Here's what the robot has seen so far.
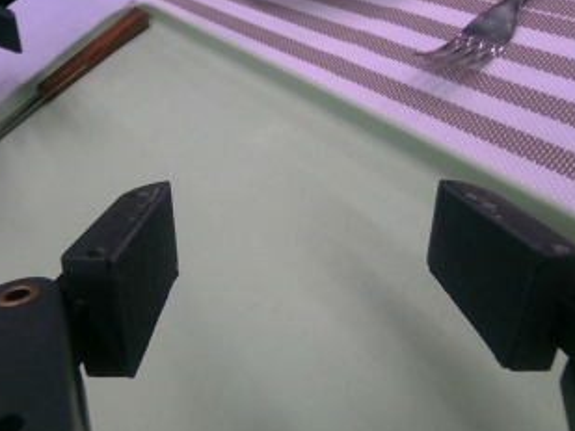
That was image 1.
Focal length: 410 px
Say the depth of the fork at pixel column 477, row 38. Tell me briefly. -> Estimated at 8.0 in.
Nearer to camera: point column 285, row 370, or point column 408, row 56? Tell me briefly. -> Point column 285, row 370, I think.
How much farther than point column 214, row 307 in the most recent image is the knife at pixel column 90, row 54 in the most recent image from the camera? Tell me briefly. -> 4.9 in farther.
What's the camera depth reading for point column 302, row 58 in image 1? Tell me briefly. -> 9.3 in, roughly.
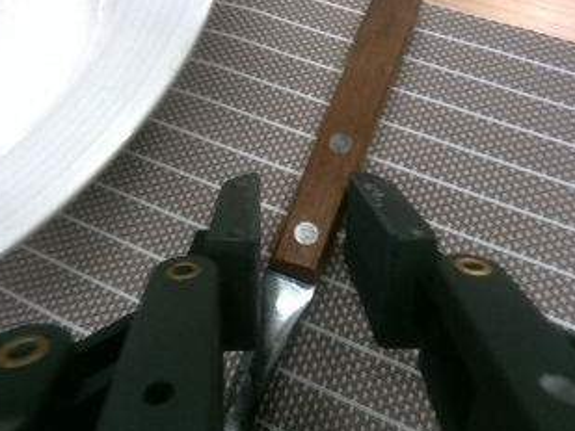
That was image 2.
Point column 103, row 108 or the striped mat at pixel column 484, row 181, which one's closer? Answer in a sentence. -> Point column 103, row 108 is closer.
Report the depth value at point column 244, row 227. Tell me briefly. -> Approximately 3.0 in.
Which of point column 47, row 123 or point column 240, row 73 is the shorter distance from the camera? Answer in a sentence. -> Point column 47, row 123 is nearer.
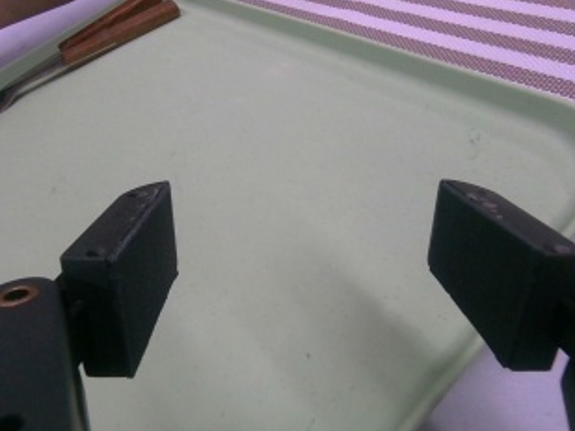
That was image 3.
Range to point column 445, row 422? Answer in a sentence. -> It's about 4.5 in away.
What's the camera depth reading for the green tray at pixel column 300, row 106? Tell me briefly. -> About 8.5 in from the camera.
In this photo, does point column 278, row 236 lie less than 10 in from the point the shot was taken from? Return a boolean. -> True
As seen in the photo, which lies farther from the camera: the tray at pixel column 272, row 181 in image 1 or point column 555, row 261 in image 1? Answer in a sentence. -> The tray at pixel column 272, row 181 in image 1 is further away.
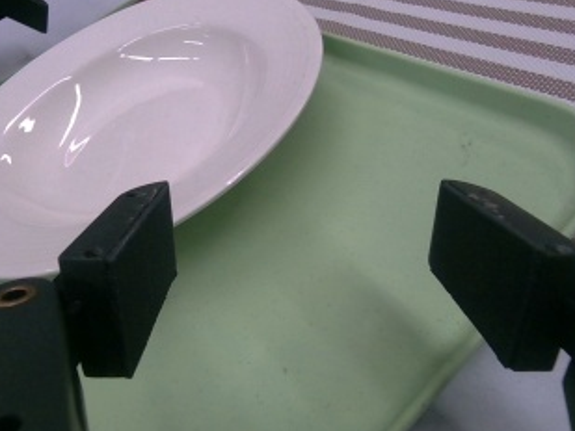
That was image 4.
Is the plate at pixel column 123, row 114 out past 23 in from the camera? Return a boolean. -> False
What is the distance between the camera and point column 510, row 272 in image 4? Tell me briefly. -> Approximately 3.0 in.
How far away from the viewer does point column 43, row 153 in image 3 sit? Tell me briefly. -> Around 9.7 in.
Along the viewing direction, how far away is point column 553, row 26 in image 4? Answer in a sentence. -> It's roughly 8.2 in from the lens.
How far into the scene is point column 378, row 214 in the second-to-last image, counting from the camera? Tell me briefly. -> About 6.5 in from the camera.
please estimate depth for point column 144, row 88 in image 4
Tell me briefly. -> Somewhere near 10.4 in.
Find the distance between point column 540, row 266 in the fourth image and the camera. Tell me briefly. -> About 2.7 in from the camera.
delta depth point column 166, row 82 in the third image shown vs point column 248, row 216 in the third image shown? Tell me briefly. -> by 3.4 in
